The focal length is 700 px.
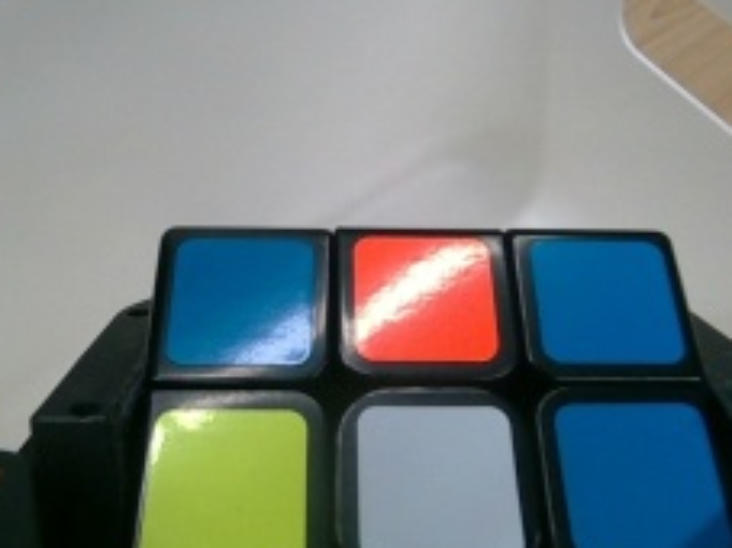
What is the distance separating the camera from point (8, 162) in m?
0.157

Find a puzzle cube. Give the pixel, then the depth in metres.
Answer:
(424,449), 0.073 metres

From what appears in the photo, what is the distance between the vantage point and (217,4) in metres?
0.168

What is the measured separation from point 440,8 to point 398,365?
17.2cm

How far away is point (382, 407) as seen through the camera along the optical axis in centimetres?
7.5

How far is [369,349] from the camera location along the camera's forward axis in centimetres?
7.9

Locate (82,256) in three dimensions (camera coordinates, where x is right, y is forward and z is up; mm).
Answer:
(-82, 197, 5)

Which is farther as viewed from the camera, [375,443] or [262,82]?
[262,82]

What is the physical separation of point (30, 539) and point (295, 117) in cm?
17.8

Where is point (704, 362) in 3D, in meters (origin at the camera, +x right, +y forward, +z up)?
(0.039, 0.083, -0.010)

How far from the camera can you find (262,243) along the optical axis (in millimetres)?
85

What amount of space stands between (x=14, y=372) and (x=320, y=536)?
17.5 cm

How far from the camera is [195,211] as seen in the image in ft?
0.723

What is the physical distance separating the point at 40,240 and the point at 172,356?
0.404ft

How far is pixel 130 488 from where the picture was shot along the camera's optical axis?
0.069m

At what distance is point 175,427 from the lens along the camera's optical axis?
7.3cm

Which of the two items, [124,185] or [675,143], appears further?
[675,143]

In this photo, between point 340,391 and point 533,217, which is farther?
point 533,217
